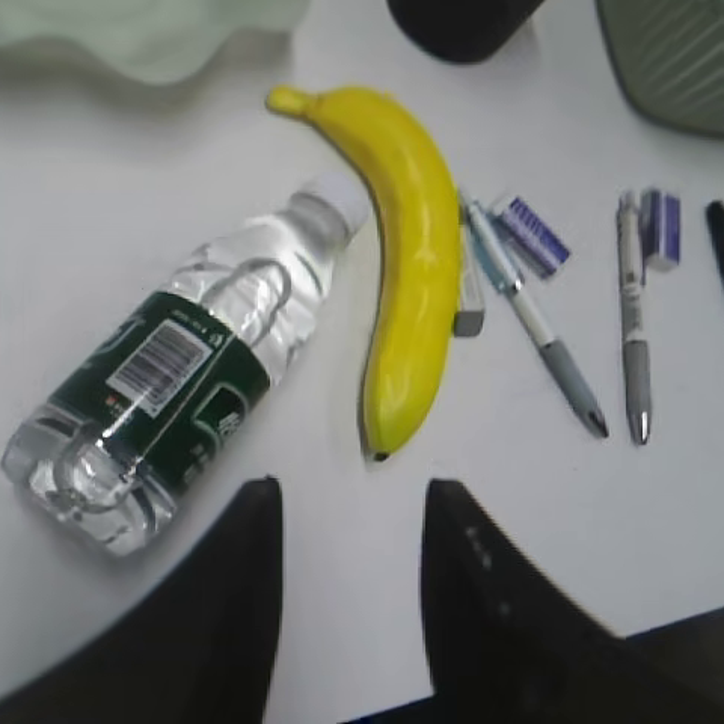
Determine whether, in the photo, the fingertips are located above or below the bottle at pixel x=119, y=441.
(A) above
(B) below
B
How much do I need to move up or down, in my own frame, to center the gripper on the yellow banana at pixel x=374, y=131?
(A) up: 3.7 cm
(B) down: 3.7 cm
A
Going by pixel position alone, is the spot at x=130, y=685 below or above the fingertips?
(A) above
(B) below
B
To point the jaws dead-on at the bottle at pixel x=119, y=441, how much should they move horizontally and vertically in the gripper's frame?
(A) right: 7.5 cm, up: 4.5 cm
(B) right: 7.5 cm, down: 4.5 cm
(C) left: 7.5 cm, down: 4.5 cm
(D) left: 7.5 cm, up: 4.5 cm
C
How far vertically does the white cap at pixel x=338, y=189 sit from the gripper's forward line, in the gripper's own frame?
up: 1.1 cm
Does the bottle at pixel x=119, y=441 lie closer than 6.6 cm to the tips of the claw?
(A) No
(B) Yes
A
